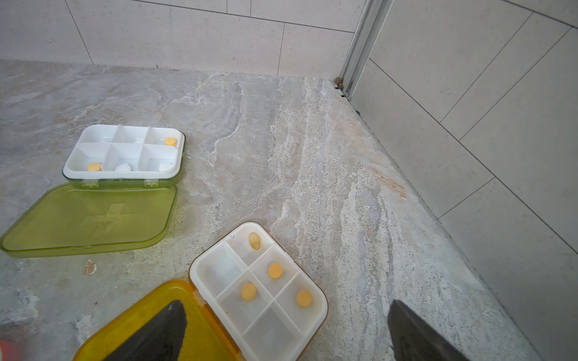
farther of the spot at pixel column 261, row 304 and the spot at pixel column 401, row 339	The spot at pixel column 261, row 304.
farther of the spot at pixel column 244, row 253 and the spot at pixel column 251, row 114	The spot at pixel column 251, row 114.
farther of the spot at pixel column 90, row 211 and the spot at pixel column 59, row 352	The spot at pixel column 90, row 211.
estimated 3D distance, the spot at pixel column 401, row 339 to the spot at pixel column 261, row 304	0.095 m.
